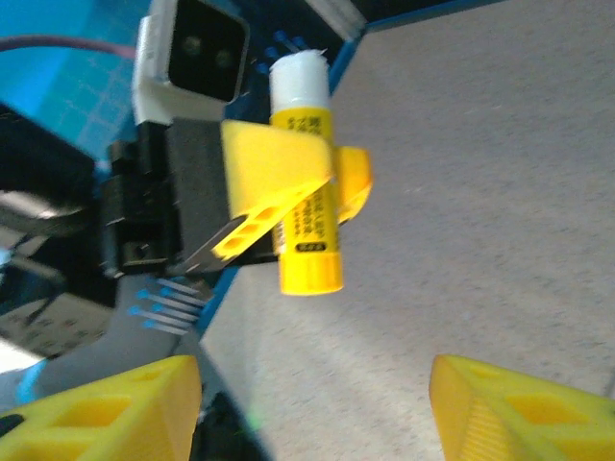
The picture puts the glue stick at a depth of 6 in.
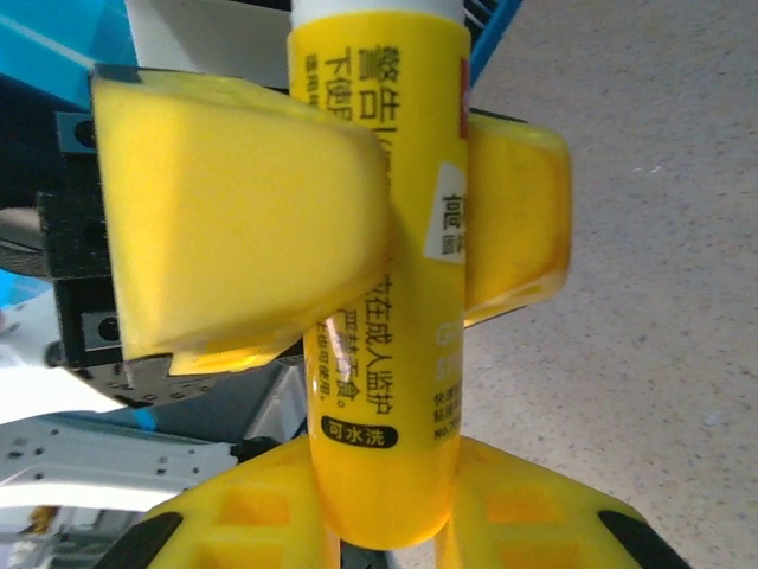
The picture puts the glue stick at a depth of 2 in.
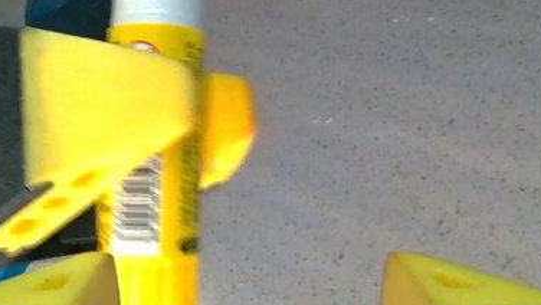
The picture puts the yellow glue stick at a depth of 5 in.
